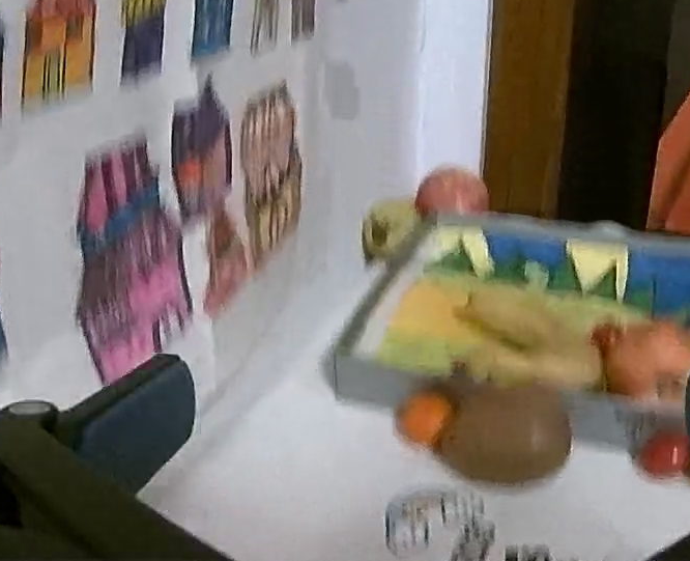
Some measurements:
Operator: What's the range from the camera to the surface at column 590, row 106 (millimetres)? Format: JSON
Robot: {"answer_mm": 874}
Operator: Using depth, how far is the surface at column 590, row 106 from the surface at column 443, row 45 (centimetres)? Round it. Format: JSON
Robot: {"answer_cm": 27}
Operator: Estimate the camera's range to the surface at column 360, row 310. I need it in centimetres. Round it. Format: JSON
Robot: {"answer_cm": 51}
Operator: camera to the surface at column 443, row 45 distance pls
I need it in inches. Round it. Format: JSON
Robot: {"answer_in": 27}
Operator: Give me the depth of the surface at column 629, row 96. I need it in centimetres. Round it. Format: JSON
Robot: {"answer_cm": 85}
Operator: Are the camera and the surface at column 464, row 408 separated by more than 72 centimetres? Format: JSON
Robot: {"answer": false}
